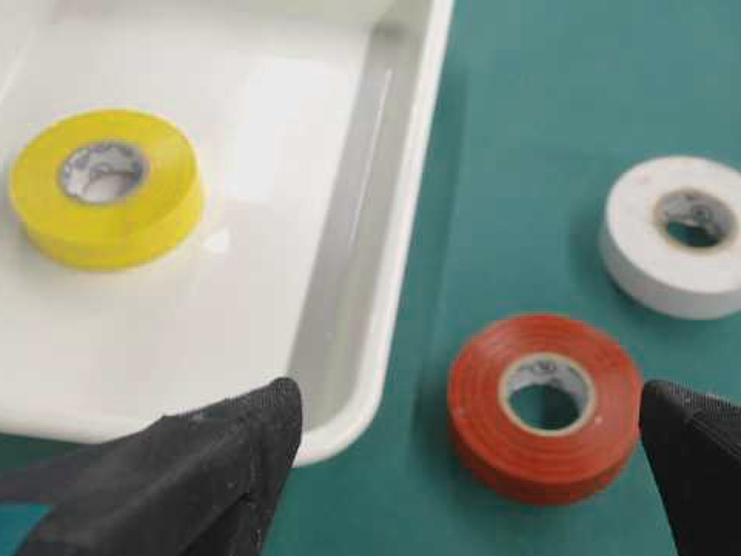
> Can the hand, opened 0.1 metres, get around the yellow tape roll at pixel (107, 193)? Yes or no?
yes
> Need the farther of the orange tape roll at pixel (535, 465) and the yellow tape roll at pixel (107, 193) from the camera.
It would be the yellow tape roll.
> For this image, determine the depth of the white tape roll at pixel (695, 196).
The camera is 0.426 metres from the white tape roll at pixel (695, 196).
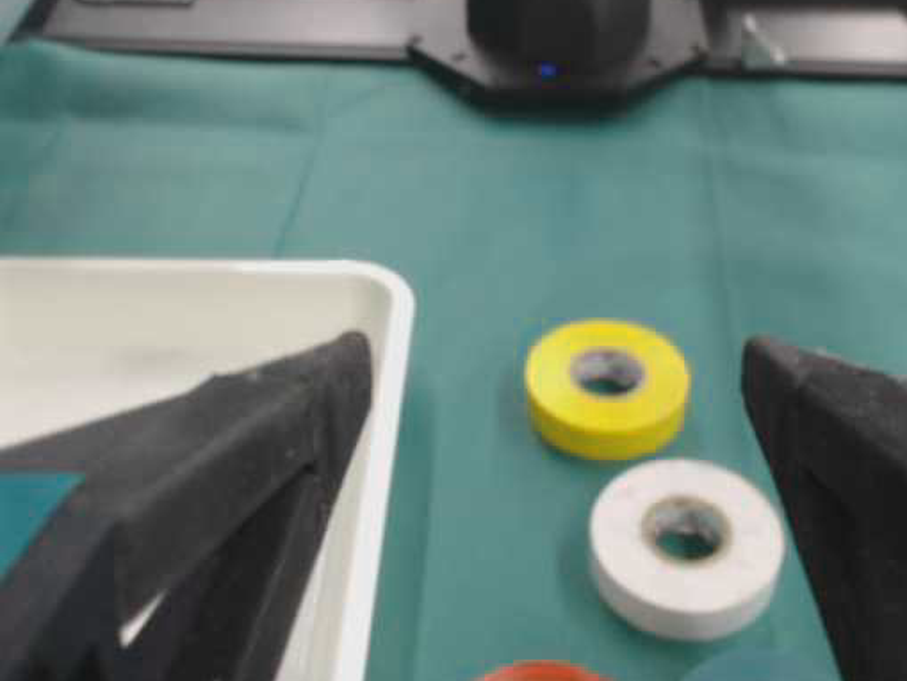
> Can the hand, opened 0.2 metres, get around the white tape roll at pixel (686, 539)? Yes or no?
yes
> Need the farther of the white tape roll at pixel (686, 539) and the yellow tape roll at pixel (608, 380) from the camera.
It would be the yellow tape roll.
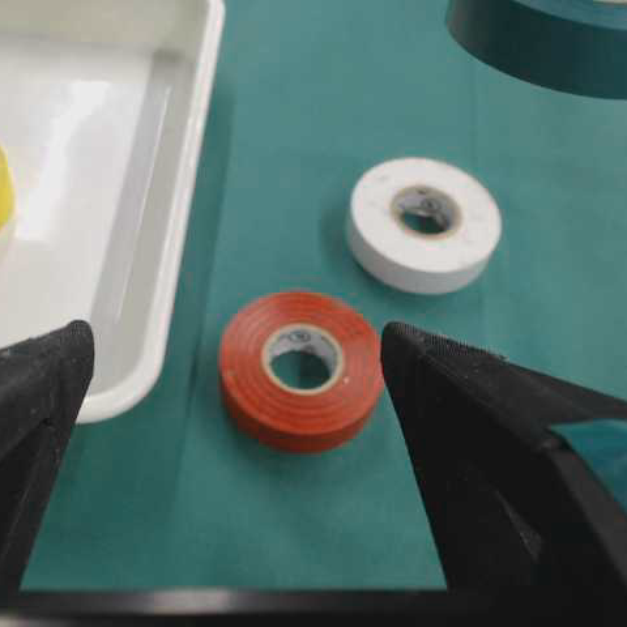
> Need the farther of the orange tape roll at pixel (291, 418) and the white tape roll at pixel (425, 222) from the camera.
It would be the white tape roll.
